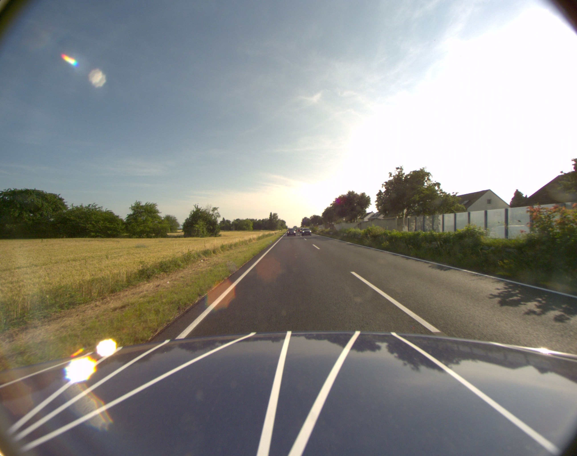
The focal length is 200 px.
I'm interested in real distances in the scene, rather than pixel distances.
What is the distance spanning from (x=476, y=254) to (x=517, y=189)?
77914 mm

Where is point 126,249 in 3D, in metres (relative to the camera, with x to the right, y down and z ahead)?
(-17.37, 2.00, 21.63)

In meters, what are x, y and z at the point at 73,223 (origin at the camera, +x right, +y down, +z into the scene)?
(-44.69, -1.39, 41.92)

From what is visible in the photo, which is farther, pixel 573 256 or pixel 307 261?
pixel 307 261

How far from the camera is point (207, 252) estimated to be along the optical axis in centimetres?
1650

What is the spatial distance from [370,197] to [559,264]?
76509mm

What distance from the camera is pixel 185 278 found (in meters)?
7.79

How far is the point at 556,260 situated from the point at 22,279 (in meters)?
18.8

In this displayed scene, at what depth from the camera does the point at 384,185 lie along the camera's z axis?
157 ft

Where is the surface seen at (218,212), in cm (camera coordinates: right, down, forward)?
(-2268, -567, 6412)

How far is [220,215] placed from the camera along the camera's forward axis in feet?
213

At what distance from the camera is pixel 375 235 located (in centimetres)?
1703

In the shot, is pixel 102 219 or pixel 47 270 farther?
pixel 102 219

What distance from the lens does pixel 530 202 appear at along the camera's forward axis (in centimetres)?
3597

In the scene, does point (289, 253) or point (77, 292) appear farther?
point (289, 253)

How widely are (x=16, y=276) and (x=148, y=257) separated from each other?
18.3 feet

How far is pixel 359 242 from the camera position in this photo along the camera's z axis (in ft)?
63.0

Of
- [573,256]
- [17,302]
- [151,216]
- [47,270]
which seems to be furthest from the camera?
[151,216]

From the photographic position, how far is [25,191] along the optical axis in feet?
139

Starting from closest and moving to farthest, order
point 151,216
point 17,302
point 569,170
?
point 17,302
point 569,170
point 151,216

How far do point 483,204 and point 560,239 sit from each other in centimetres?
5582

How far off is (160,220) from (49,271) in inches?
1786

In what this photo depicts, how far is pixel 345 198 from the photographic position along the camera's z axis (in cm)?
7959
